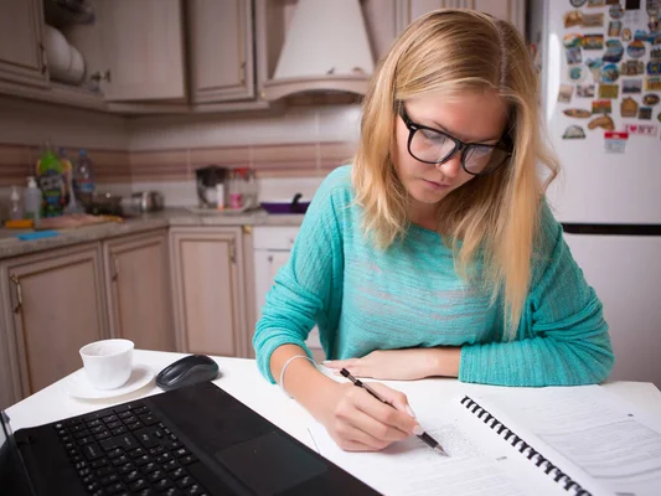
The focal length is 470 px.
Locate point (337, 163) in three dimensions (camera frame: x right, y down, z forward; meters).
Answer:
(0.05, -0.52, 2.89)

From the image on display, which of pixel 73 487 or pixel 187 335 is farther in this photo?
pixel 187 335

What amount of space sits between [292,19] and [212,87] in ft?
1.99

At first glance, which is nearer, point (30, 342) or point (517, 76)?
point (517, 76)

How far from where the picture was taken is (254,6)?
252 cm

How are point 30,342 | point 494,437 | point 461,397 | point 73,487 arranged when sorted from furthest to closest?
point 30,342 > point 461,397 > point 494,437 > point 73,487

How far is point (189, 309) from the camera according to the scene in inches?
101

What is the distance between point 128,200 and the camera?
8.84ft

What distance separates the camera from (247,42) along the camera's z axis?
2.52 metres

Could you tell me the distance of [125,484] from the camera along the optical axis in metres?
0.48

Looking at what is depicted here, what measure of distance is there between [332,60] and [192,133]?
1.10m

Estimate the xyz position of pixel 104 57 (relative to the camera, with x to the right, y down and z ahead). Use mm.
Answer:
(-1236, -1043, 2594)

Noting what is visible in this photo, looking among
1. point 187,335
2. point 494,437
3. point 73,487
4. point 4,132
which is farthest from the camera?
point 187,335

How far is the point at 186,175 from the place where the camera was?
10.1 feet

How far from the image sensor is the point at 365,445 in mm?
557

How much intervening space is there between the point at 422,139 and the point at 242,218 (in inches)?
68.9

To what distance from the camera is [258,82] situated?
2.58 metres

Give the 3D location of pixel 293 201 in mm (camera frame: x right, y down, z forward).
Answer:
(-201, -252, 2555)

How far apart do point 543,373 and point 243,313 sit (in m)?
1.93

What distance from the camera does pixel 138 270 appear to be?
7.47ft

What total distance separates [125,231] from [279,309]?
1.50 m

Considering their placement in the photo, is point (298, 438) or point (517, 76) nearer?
point (298, 438)

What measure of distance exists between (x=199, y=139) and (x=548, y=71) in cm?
204
